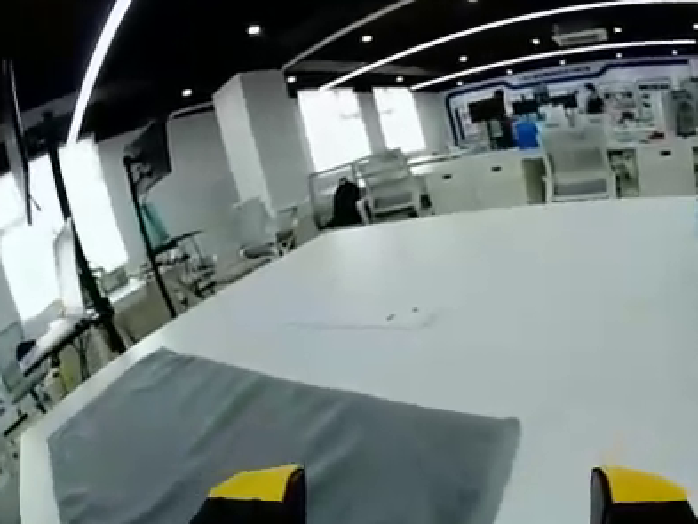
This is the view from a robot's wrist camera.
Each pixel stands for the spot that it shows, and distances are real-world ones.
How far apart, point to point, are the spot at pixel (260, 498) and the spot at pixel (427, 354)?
31.7 cm.
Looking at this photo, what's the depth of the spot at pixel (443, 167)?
281.1 cm.
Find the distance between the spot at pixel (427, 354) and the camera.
37.8 cm.
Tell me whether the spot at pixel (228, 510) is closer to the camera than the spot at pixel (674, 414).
Yes.
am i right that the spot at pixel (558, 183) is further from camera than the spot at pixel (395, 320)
Yes.
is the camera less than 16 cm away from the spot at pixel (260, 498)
Yes.
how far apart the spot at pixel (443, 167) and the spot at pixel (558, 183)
90.6 cm.
